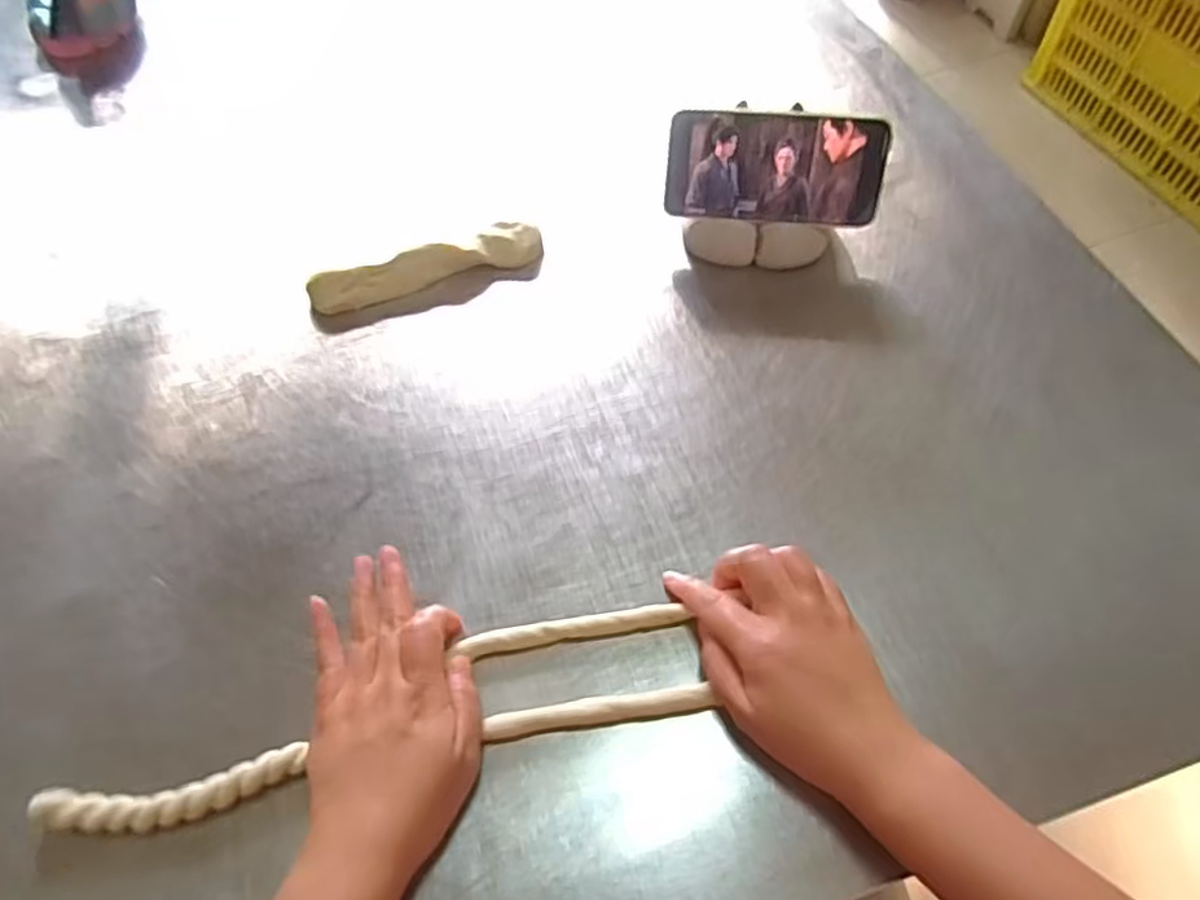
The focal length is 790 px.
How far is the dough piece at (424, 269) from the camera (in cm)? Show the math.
Opposite edges: (308, 299), (543, 238)
True span across the view ≈ 17.8 cm
Apparent span = √((543 - 308)² + (299 - 238)²) = 243 px
Distance from the camera = focal length × true span / apparent span = 790 × 17.8 / 243 = 57.9 cm
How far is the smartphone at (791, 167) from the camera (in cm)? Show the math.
Opposite edges: (667, 160), (886, 168)
True span across the view ≈ 15.4 cm
Apparent span = √((886 - 667)² + (168 - 160)²) = 219 px
Distance from the camera = focal length × true span / apparent span = 790 × 15.4 / 219 = 55.6 cm
